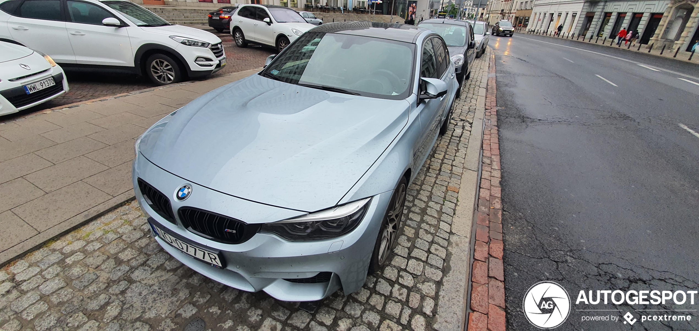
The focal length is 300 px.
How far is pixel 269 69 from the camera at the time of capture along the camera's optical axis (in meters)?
3.40

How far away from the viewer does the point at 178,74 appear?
6.70 metres

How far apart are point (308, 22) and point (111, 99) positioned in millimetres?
7929

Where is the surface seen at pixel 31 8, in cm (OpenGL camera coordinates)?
(-603, 297, -574)

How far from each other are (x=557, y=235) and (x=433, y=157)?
1836mm

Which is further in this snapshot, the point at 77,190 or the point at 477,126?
the point at 477,126

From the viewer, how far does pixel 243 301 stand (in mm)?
2107

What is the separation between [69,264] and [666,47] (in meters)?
40.1

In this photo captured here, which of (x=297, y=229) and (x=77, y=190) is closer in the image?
(x=297, y=229)

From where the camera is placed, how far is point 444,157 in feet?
14.8

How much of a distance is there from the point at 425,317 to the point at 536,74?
39.6 feet

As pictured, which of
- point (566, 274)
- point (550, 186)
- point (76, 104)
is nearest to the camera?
point (566, 274)

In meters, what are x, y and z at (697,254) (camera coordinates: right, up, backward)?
(3.31, -0.85, -2.88)

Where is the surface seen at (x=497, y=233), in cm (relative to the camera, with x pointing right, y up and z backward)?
(150, -69, -307)

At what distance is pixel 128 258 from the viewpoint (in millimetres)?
2371

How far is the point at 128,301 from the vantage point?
6.70ft

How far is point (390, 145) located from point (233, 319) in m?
1.58

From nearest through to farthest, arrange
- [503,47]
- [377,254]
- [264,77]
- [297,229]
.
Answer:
[297,229] < [377,254] < [264,77] < [503,47]

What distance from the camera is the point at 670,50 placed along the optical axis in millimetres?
26078

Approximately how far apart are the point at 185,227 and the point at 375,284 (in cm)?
139

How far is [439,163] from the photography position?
433cm

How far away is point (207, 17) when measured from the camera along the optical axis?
17.8 m

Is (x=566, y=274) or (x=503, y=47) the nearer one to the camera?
(x=566, y=274)
